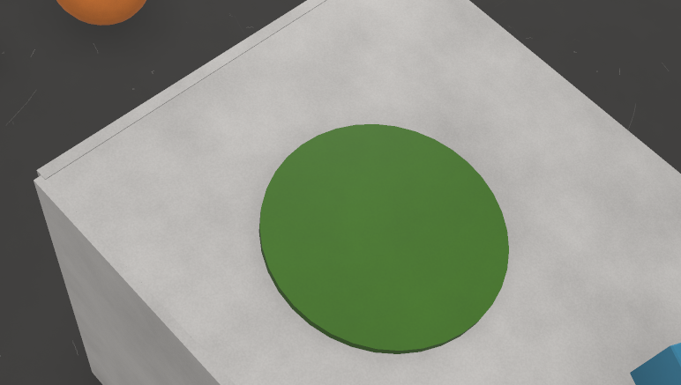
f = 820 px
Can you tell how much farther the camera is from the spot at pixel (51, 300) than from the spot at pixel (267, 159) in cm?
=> Roughly 20.6 centimetres farther from the camera.
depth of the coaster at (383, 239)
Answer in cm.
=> 33.4 centimetres or so.
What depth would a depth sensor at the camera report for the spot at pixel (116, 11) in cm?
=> It's 64.1 centimetres away.
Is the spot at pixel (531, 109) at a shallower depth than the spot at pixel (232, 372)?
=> No
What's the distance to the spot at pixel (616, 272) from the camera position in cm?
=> Estimated at 34.9 centimetres.
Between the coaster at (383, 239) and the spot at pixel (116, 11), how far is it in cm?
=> It's about 39.5 centimetres.
